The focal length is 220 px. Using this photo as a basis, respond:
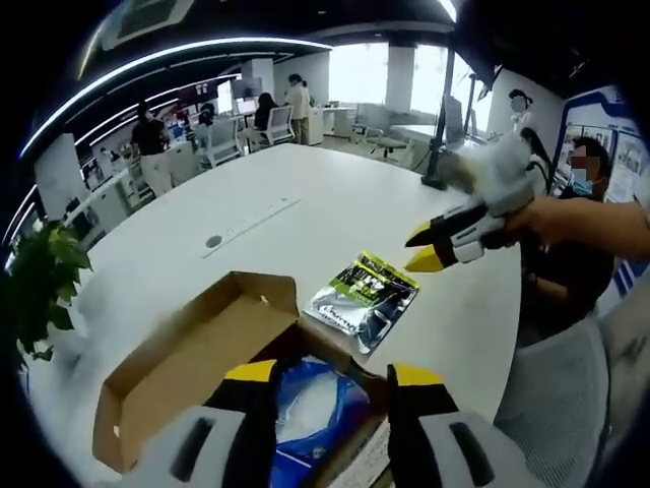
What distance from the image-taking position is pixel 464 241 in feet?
0.64

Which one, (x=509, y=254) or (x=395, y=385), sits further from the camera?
(x=509, y=254)

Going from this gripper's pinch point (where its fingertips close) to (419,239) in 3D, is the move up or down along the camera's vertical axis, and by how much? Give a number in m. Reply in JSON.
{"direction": "up", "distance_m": 0.086}

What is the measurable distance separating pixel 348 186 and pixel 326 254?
0.30 meters

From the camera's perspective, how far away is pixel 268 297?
238 millimetres

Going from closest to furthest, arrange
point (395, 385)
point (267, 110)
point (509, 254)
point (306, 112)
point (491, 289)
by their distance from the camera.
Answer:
point (395, 385) → point (491, 289) → point (509, 254) → point (267, 110) → point (306, 112)

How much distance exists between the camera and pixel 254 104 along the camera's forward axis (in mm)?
2538

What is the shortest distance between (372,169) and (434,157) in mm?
301

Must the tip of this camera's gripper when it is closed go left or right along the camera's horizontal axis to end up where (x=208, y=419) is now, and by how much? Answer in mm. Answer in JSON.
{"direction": "left", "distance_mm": 41}

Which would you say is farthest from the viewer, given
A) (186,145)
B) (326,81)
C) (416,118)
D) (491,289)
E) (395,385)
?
(326,81)

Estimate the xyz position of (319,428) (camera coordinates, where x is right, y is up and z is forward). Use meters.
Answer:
(-0.014, -0.143, 0.149)

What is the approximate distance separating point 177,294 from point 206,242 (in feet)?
0.48

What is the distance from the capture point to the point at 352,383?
0.18 metres

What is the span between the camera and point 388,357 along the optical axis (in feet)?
0.83

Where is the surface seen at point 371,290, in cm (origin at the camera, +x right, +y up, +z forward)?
(5.6, -3.8, 32.9)

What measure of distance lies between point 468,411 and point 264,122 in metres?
3.14

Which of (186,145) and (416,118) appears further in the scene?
(416,118)

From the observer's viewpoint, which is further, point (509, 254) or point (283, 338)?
point (509, 254)

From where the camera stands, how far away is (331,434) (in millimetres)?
144

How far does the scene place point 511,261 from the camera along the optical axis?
0.39m

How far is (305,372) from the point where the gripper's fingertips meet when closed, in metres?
0.09

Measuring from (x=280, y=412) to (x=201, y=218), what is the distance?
0.53m

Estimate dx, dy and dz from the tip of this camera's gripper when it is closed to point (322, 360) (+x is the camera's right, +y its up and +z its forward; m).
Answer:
(-0.010, -0.045, 0.078)

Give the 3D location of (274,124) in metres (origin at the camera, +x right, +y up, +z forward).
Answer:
(-0.803, 1.871, 2.312)

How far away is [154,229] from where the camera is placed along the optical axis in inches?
18.56

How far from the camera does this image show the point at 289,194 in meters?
0.56

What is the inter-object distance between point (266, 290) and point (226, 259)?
0.20 m
